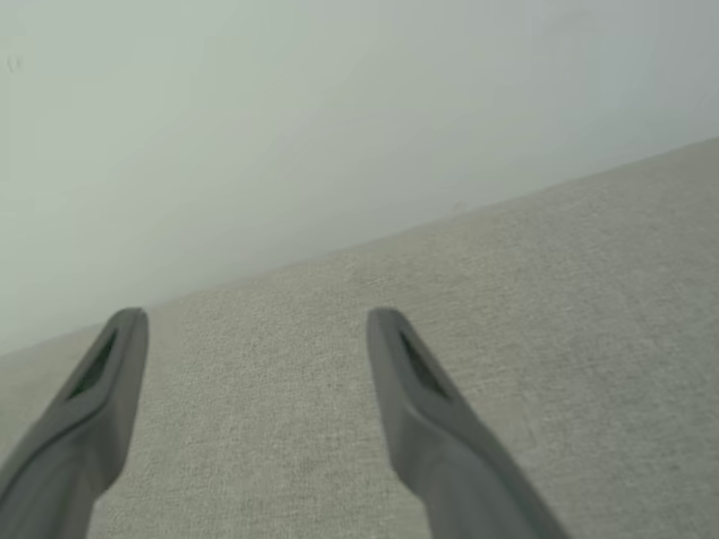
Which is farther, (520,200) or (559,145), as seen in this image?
(559,145)

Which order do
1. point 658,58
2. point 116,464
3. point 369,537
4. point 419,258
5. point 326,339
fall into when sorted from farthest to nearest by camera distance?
point 658,58 → point 419,258 → point 326,339 → point 369,537 → point 116,464

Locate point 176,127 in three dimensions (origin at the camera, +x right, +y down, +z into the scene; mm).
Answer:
(-207, -163, 608)

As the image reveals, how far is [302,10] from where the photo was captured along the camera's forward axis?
0.551m

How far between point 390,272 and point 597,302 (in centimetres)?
14.0

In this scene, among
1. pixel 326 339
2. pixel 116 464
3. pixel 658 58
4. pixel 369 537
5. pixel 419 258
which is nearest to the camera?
pixel 116 464

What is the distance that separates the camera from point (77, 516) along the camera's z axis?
2.65 inches

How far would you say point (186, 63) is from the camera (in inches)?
22.58

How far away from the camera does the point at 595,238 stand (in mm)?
372

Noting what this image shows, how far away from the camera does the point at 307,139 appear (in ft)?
2.023

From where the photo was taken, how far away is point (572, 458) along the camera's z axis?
0.245m

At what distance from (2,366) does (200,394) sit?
0.313 metres

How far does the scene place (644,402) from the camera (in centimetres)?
25.9

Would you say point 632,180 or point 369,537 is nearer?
point 369,537

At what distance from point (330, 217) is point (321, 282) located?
0.243 m

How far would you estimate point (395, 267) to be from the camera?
41.8cm

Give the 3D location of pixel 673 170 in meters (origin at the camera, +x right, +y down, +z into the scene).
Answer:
(0.211, -0.067, 0.423)

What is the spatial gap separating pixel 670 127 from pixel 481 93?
18.9 centimetres

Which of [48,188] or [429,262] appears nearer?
[429,262]

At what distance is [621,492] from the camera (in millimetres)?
228

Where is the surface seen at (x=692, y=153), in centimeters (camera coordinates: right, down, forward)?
(23.4, -8.2, 44.4)

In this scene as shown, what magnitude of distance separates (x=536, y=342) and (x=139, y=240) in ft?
1.760

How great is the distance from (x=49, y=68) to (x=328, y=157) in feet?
1.082
